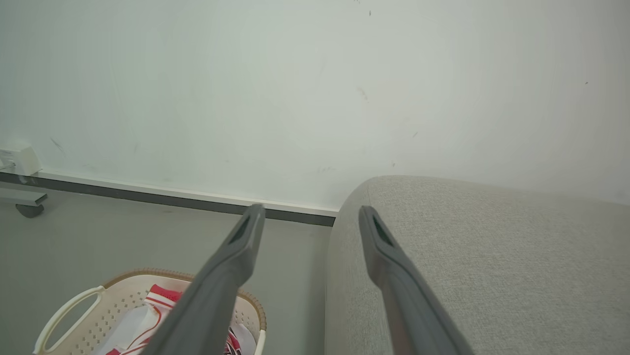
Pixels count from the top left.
| the basket at (98, 315) z distance from camera | 384 mm |
| larger camera distance the spot at pixel (75, 46) or the jersey at (159, 296) | the spot at pixel (75, 46) |
| closer one (the spot at pixel (572, 292), the spot at pixel (531, 31)) | the spot at pixel (572, 292) |
